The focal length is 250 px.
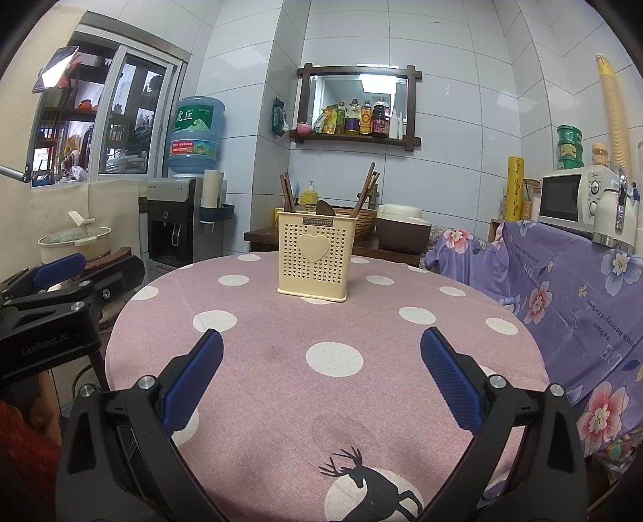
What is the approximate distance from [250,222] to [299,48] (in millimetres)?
1260

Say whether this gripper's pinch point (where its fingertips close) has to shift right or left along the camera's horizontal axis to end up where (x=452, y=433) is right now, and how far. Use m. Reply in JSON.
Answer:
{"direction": "right", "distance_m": 0.119}

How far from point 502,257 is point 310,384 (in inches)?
41.01

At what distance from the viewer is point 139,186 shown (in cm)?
94.2

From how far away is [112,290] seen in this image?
0.09m

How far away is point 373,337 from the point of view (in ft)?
1.09

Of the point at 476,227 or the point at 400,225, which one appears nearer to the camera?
the point at 400,225

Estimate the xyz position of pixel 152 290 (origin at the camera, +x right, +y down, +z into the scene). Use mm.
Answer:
(-333, 61, 402)

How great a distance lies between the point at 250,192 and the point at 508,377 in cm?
119.1

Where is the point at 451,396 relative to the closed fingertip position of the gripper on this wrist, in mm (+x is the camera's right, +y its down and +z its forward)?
(49, 16, -55)

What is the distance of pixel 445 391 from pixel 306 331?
0.27m

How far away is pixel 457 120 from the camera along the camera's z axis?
1.13 meters

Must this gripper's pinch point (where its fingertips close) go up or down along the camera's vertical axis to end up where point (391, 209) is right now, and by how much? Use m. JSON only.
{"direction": "up", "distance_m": 0.233}

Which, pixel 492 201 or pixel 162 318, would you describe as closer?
pixel 162 318

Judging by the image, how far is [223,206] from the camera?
1.05m

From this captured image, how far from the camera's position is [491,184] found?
116.8 centimetres

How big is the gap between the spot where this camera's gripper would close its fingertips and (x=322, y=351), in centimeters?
18.4

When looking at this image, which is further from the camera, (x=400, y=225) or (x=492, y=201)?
(x=492, y=201)

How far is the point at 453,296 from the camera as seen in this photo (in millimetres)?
510

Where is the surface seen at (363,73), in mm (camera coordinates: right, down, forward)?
(259, -1143, 1187)

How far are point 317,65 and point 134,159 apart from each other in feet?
4.14

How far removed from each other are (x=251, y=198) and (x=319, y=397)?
108.1 centimetres

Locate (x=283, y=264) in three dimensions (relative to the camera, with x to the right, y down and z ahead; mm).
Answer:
(-71, 10, 457)

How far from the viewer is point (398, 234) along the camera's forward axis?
0.92 meters

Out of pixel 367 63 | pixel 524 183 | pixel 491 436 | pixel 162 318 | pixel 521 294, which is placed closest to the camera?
pixel 491 436

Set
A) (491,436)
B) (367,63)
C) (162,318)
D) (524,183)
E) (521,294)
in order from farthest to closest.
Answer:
(367,63), (524,183), (521,294), (162,318), (491,436)

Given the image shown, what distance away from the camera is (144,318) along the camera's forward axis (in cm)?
30.2
